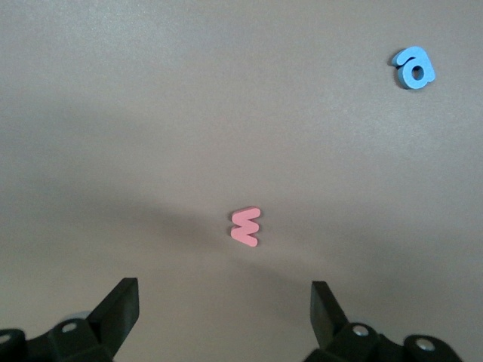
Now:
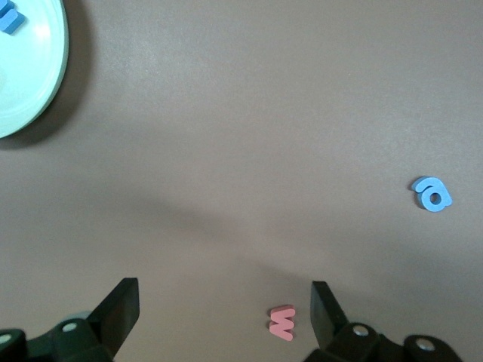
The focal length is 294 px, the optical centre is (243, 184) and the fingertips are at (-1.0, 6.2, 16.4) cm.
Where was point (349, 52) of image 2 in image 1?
out of view
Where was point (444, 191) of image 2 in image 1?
[427, 62]
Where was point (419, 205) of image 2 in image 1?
[401, 83]
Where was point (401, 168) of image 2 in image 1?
[380, 39]
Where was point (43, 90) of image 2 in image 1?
out of view
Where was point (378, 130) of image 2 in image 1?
out of view
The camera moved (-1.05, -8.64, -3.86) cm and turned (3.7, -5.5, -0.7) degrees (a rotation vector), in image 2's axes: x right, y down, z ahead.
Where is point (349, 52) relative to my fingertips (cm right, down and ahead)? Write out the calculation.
In image 1: out of view, so can't triangulate
Depth ≈ 25.7 cm
Right of the camera ≈ 9.3 cm
Down from the camera ≈ -11.7 cm
Offset = (right, down, depth) - fingertips = (9.3, -11.7, 25.7) - (-1.0, 6.2, 16.4) = (10.3, -17.9, 9.3) cm
Would the fingertips close on that exact spot? no
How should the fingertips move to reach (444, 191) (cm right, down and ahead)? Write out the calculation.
In image 1: (427, 62)
Lens distortion: small
Without the rotation = (427, 62) rotated by (-3.7, 5.5, 0.7) degrees = (465, 79)
Shift in y = 79 - 191 = -112 px
Pixels from centre = 79 - 184 = -105 px
Depth = (focal length × move down - pixels from centre × move ahead) / shift = (294 × (-8.64) - (-105) × (-3.86)) / (-112) = (-2540.16 - 405.3) / (-112) = -2945.46 / (-112) = 26.3 cm
Right of the camera ≈ 18.3 cm
Down from the camera ≈ 0.6 cm
Offset = (right, down, depth) - fingertips = (18.3, 0.6, 26.3) - (-1.0, 6.2, 16.4) = (19.3, -5.6, 9.9) cm
Would the fingertips close on that exact spot? no
